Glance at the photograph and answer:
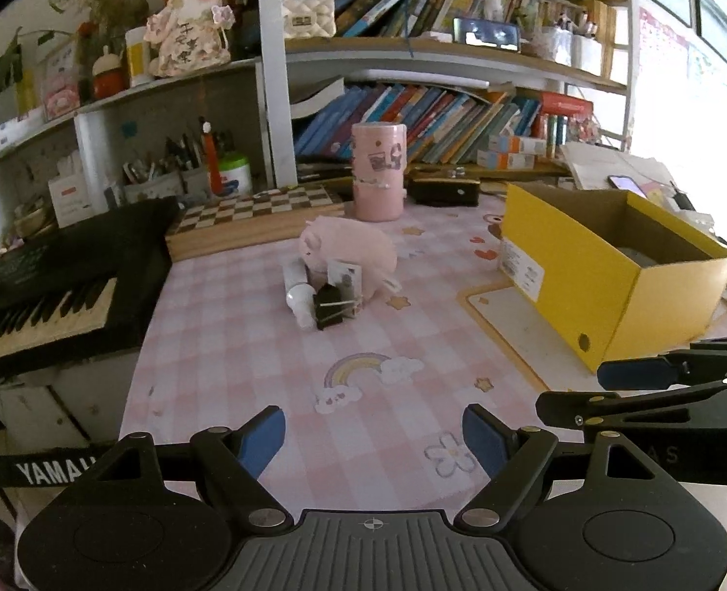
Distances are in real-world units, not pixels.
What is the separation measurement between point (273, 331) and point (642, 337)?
0.378 metres

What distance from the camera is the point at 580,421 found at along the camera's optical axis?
0.141 meters

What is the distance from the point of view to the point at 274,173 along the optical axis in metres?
0.648

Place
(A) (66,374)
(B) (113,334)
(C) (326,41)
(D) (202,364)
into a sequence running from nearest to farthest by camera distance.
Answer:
(D) (202,364), (B) (113,334), (C) (326,41), (A) (66,374)

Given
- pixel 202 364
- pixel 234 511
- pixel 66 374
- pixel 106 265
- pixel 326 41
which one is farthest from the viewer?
pixel 66 374

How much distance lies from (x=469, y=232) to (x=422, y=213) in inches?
4.15

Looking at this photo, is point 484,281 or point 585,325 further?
point 484,281

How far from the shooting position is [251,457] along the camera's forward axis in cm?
10.0

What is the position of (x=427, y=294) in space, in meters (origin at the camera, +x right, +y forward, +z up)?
(0.074, 0.418, 0.001)

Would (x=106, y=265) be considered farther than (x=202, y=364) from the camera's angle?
Yes

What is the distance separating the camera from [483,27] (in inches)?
23.92

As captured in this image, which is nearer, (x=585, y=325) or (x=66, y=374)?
(x=585, y=325)

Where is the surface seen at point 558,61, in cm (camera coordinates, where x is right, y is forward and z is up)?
(45.3, 64.4, 57.1)

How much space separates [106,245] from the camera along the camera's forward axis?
0.512 meters

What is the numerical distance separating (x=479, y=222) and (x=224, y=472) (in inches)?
23.90

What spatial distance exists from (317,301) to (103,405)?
37.72 inches

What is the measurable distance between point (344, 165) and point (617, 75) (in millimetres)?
873

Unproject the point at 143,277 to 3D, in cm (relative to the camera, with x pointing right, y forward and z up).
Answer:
(-31.4, 45.2, 3.1)

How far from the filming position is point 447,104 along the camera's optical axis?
740 millimetres

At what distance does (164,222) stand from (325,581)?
64.4 cm

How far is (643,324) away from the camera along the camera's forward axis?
0.265 meters

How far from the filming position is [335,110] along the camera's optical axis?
2.278 feet

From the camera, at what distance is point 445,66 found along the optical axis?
0.769 m
